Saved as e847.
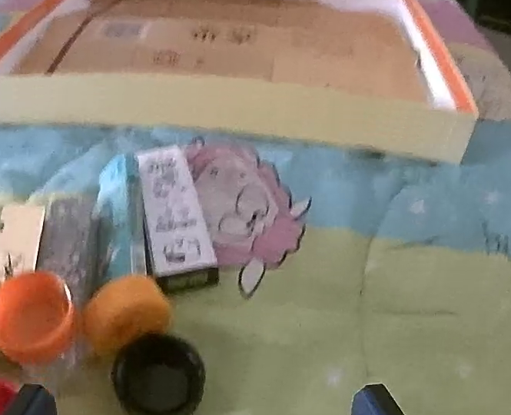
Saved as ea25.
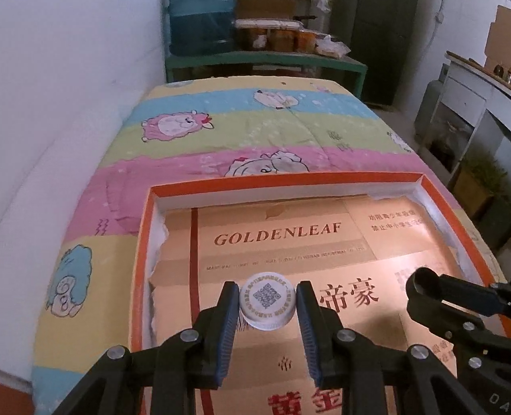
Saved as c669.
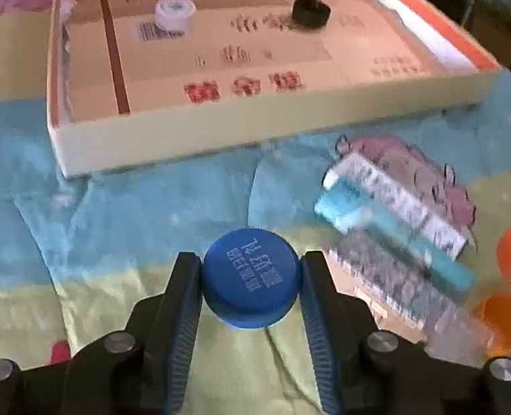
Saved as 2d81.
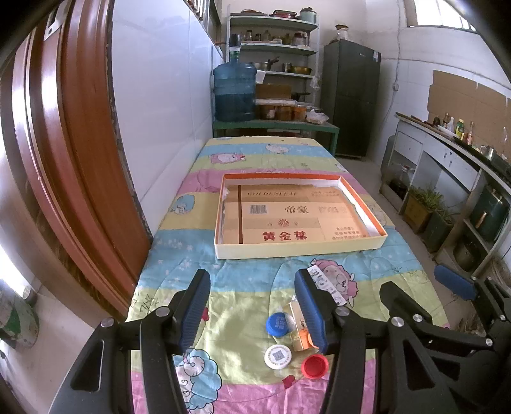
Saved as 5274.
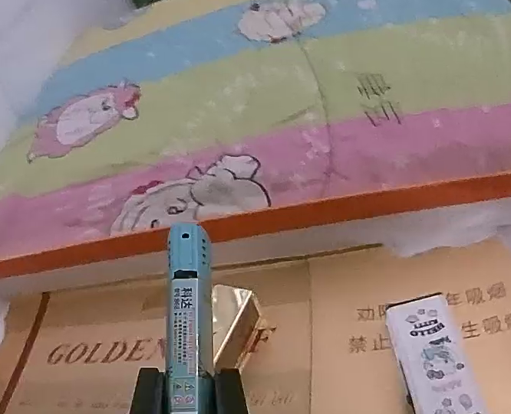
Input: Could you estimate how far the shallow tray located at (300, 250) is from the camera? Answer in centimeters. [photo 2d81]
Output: Maybe 29.2cm.
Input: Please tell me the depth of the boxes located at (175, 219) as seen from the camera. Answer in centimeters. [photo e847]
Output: Around 19.2cm.
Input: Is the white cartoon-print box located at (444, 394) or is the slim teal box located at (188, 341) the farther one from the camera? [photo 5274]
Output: Looks like the white cartoon-print box.
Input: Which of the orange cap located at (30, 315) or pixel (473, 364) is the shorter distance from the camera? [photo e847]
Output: Going with the orange cap located at (30, 315).
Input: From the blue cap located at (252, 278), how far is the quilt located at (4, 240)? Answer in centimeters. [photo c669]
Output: Looks like 12.0cm.
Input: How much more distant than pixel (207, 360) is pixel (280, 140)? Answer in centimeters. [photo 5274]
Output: Pixel (280, 140) is 17.3cm farther back.
